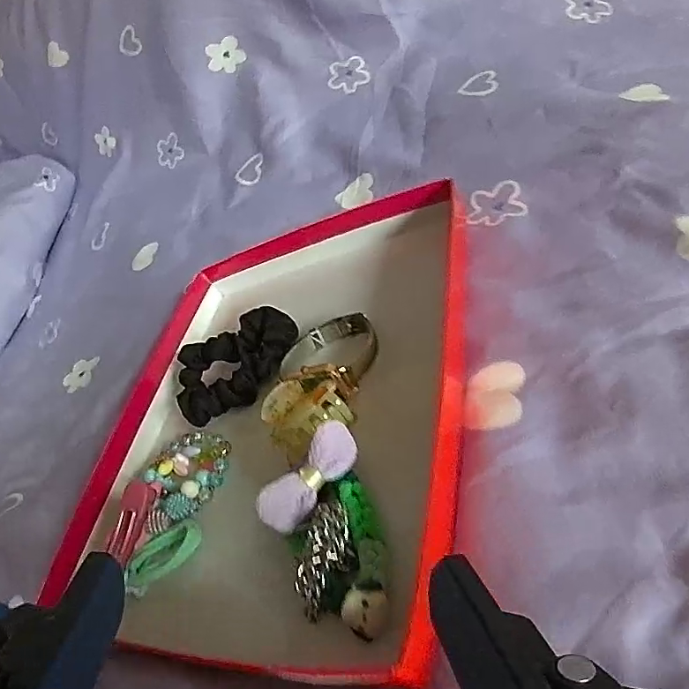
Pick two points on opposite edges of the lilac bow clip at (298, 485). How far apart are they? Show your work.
Real size ≈ 4.9 cm
Edge pixels: (264, 523), (349, 432)
Size in pixels = √((349 − 264)² + (523 − 432)²) = 125 px
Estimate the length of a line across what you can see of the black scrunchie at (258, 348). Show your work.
Real size ≈ 8.5 cm
Edge pixels: (177, 396), (298, 331)
Size in pixels = √((298 − 177)² + (396 − 331)²) = 137 px
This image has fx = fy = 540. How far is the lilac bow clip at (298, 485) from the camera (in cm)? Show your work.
Distance = focal length × real size / size in pixels = 540 × 4.9 / 125 = 21.2 cm
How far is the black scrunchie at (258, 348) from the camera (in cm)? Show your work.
Distance = focal length × real size / size in pixels = 540 × 8.5 / 137 = 33.5 cm
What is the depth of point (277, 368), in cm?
31.9
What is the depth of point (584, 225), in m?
0.241
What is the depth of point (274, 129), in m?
0.485
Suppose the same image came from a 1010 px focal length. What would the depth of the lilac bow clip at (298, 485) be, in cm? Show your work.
Distance = focal length × real size / size in pixels = 1010 × 4.9 / 125 = 39.6 cm
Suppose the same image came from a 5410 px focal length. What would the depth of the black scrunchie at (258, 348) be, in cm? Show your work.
Distance = focal length × real size / size in pixels = 5410 × 8.5 / 137 = 335.7 cm
